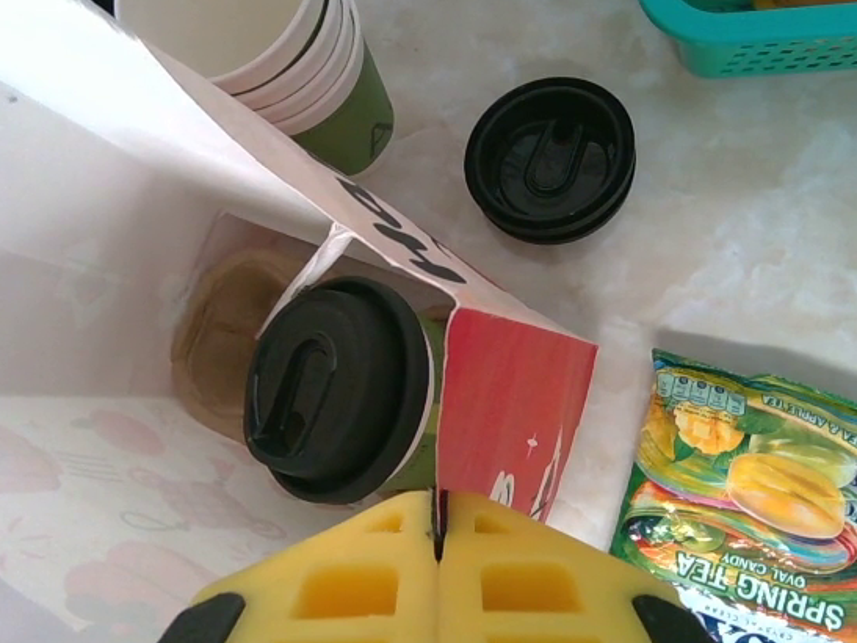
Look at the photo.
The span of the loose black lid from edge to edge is 9 centimetres.
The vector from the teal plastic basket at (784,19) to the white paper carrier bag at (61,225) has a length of 29 centimetres.
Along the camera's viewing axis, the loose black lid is 34 centimetres out.
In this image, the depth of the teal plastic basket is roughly 24 centimetres.
